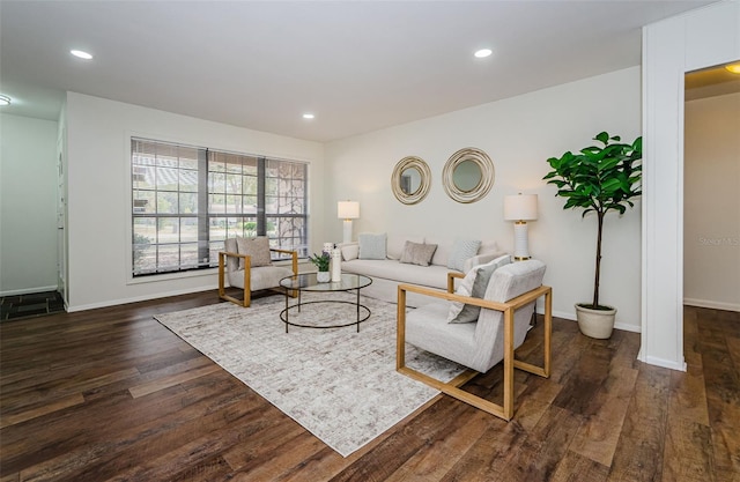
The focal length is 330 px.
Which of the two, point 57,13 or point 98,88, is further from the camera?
point 98,88

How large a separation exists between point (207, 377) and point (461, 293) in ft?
6.49

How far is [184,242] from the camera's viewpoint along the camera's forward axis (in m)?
5.20

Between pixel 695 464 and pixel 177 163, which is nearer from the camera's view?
pixel 695 464

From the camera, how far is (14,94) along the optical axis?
420 centimetres

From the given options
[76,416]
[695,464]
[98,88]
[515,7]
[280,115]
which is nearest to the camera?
[695,464]

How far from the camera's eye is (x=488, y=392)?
2.29 metres

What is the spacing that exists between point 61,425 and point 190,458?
0.93 meters

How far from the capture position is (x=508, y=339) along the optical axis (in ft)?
6.54

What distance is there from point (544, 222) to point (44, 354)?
520 centimetres

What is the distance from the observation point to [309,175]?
22.2 ft

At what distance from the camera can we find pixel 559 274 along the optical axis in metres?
3.95

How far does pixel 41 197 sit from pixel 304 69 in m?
5.03

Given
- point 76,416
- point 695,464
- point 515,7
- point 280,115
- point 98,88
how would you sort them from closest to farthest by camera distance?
point 695,464 → point 76,416 → point 515,7 → point 98,88 → point 280,115

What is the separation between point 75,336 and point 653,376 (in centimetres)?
513

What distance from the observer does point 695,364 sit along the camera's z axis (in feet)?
8.82

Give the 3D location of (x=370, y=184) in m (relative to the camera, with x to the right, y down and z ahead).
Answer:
(0.01, -1.03, 6.07)

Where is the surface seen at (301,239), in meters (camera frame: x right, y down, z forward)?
(-1.40, -0.02, 6.78)

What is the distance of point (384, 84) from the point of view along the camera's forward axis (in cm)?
382

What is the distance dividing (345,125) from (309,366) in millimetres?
4099

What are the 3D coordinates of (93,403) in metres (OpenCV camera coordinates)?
(-1.79, 1.05, 2.16)

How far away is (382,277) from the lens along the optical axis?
4.69 metres

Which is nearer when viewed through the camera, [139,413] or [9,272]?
[139,413]
